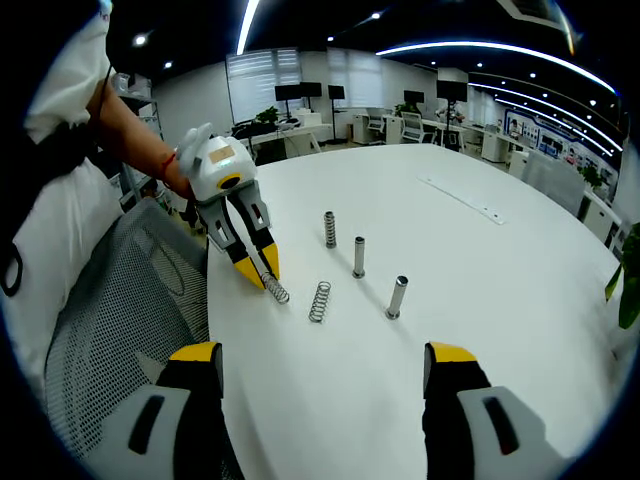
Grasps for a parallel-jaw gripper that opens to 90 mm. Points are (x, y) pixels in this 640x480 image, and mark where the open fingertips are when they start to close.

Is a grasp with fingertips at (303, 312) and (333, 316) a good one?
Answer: No

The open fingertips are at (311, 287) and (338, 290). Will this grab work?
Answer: Yes

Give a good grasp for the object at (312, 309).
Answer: [[313, 287], [335, 293]]

